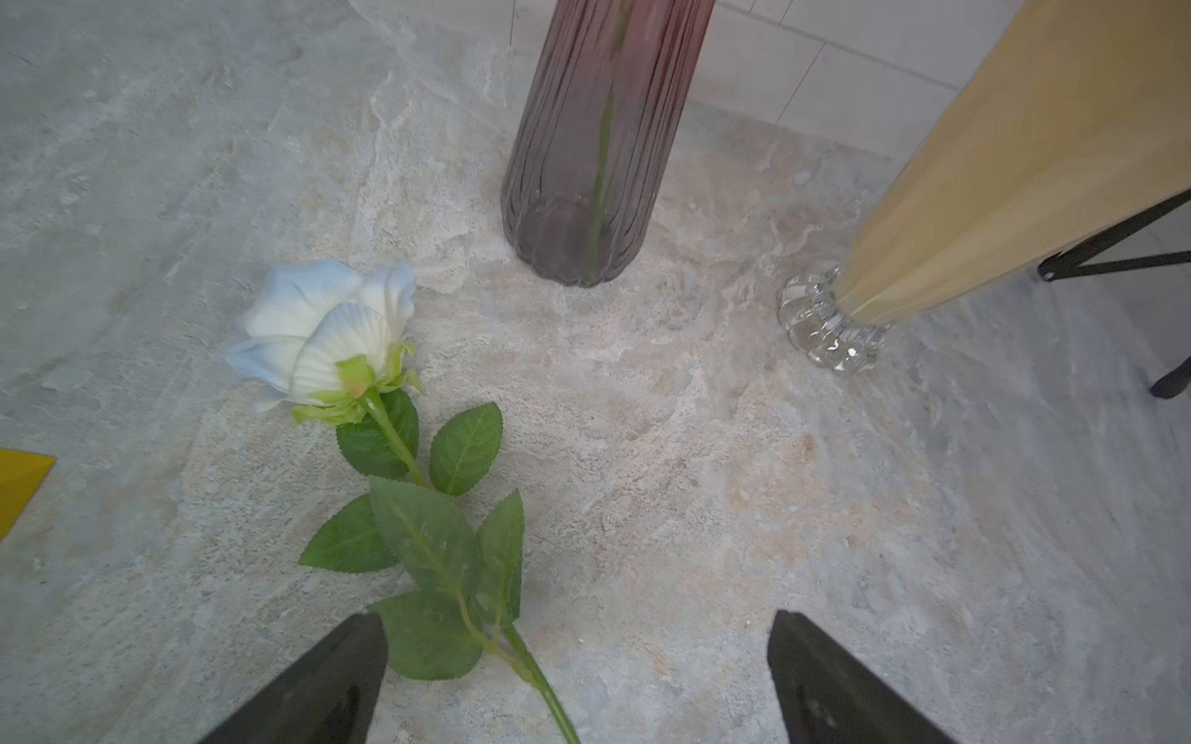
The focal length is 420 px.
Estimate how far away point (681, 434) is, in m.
0.26
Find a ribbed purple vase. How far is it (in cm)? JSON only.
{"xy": [618, 60], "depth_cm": 19.5}
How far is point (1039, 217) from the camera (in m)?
0.20
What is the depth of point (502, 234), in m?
0.30
